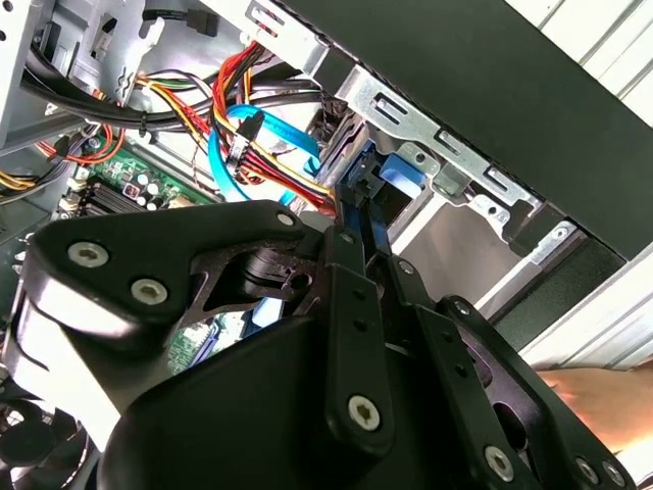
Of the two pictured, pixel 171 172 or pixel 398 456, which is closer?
pixel 398 456

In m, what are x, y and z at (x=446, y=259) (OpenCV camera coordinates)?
(0.076, 0.010, 0.253)

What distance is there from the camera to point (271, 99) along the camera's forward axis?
0.22 meters

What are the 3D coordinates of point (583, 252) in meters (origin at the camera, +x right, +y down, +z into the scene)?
(0.094, 0.003, 0.145)

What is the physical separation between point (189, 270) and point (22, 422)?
0.36 meters

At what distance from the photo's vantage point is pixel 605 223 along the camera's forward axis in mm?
140

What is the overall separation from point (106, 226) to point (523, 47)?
120 mm

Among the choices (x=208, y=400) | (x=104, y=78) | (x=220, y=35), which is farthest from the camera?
(x=220, y=35)

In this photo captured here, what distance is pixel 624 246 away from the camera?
14.3cm

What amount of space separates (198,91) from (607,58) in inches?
11.17

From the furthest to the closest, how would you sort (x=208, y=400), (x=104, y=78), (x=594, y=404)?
(x=594, y=404)
(x=104, y=78)
(x=208, y=400)

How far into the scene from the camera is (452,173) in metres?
0.16

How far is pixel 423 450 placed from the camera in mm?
72

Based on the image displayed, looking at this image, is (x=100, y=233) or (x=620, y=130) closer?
(x=100, y=233)

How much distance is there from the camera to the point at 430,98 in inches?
4.90

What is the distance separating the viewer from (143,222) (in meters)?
0.08

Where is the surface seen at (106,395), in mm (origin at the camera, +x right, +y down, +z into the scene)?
(-35, 24, 64)

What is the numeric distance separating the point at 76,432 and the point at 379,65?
1.280ft

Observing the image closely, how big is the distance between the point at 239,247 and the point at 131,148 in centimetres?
25.7

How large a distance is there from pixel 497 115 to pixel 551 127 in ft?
0.06

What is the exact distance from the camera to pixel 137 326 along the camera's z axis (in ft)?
0.21

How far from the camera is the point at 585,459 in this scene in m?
0.08

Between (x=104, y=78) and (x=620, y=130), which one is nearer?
(x=620, y=130)
